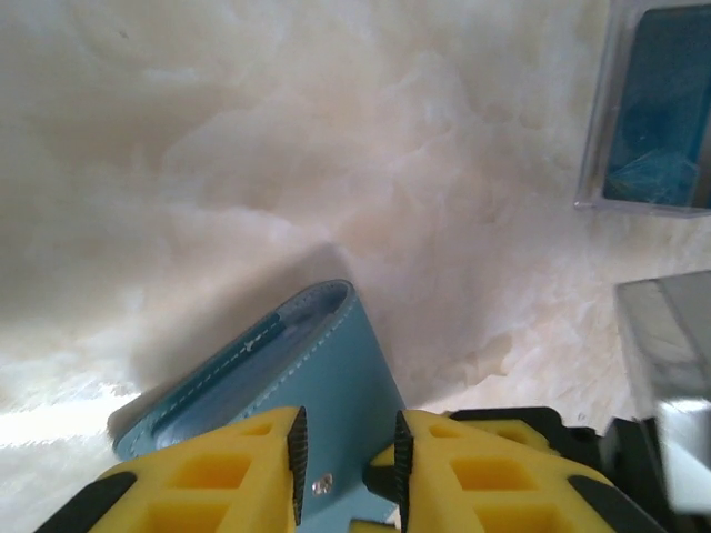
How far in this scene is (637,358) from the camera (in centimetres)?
9.3

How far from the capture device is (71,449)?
11.4 cm

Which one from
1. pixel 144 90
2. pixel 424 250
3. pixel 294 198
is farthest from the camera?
pixel 424 250

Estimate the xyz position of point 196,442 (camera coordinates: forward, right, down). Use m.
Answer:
(0.073, -0.026, 0.029)

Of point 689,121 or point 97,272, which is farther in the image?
point 689,121

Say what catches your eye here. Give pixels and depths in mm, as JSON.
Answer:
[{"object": "blue card", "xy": [661, 111], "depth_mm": 215}, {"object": "card holder", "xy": [322, 366], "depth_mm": 130}]

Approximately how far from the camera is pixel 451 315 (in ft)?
0.643

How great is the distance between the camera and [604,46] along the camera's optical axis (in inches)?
8.26

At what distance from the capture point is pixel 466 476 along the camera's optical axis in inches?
2.75

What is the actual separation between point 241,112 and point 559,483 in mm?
108

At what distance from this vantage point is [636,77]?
8.60 inches

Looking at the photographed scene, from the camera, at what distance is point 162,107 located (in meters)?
0.104

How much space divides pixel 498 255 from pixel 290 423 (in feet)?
0.500

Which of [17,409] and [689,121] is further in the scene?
[689,121]

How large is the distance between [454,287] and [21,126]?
15.8 cm

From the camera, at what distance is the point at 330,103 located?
13.1cm

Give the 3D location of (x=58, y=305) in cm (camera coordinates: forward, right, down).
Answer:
(10.3, -6.9, 0.8)

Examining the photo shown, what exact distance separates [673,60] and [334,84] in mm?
184
